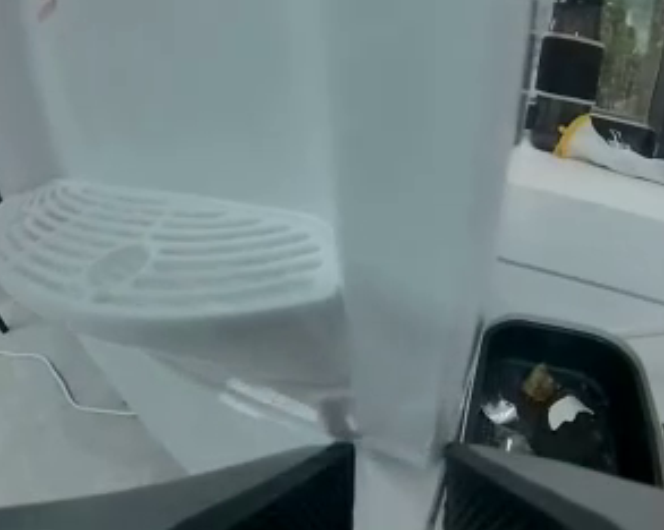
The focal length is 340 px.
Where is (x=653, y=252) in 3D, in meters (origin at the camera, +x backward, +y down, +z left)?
(-0.258, -0.016, -0.328)

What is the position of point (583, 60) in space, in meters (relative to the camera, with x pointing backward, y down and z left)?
(-0.345, -0.288, -0.326)

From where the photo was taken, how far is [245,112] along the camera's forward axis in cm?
8.7

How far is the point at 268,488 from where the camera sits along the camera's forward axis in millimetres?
78

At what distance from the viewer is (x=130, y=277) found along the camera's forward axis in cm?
8.6

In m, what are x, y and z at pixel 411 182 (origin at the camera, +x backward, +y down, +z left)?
(-0.053, -0.013, -0.012)

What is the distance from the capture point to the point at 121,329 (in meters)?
0.079

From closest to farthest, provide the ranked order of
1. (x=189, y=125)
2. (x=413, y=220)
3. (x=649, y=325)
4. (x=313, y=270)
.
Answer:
(x=413, y=220)
(x=313, y=270)
(x=189, y=125)
(x=649, y=325)

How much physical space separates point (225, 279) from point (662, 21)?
2.485ft

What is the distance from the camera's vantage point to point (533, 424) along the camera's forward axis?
314mm

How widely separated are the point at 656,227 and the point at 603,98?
1.302 ft

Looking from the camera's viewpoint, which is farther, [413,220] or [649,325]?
[649,325]

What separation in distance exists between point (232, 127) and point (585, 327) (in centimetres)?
42.5

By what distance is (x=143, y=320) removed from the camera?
0.075 m

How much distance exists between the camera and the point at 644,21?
0.363 metres

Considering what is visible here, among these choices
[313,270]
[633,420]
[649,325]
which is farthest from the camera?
[649,325]

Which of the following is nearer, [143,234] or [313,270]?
[313,270]

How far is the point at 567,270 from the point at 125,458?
699mm

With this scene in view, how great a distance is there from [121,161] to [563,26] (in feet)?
1.723

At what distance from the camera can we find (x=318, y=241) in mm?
87

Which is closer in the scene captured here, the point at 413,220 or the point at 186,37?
the point at 413,220

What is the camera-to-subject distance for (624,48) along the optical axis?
410 millimetres

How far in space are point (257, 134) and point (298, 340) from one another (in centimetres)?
5.4
